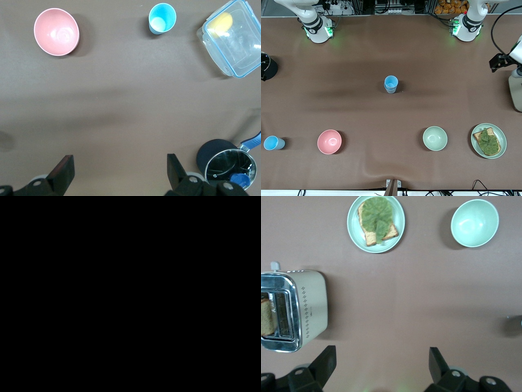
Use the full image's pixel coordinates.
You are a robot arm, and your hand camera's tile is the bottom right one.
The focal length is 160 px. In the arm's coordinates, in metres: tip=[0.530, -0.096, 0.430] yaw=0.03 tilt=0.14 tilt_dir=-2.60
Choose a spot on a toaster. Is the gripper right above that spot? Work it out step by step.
Toaster: at (294, 311)
Going straight down, the gripper lands at: (404, 294)
Offset right in the image ≈ -0.316 m
Offset up in the image ≈ -0.027 m
Image right, in the arm's axes = (cos(yaw), sin(yaw)) = (cos(0.03), sin(0.03)) = (1.000, 0.030)
Image up, in the arm's axes = (-sin(yaw), cos(yaw)) = (-0.030, 1.000)
Move = offset right × image right + offset up × image up = -0.316 × (1.000, 0.030) + (-0.027) × (-0.030, 1.000) = (-0.315, -0.036) m
New position = tip + move = (0.530, -0.096) + (-0.315, -0.036) = (0.215, -0.132) m
Length of the move = √((-0.315)² + (-0.036)²) = 0.317 m
Lined up (within 0.02 m)? 0.317 ≥ 0.02, so no
